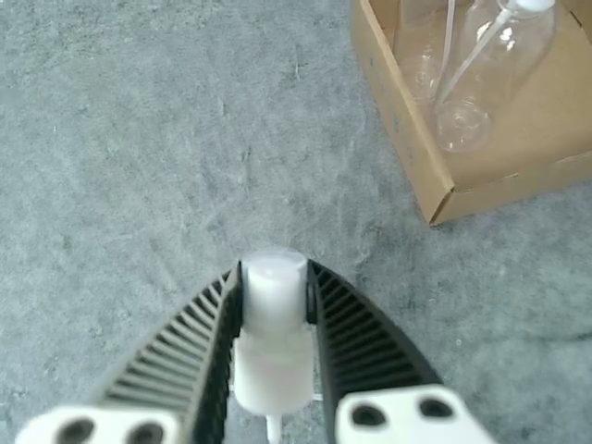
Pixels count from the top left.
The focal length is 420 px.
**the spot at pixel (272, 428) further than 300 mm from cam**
No

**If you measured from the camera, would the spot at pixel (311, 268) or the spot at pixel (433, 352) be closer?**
The spot at pixel (311, 268)

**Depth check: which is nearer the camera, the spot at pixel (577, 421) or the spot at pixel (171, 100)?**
The spot at pixel (577, 421)

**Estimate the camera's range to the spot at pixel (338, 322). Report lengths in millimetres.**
107 mm

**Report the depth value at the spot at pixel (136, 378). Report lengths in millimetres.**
88 mm

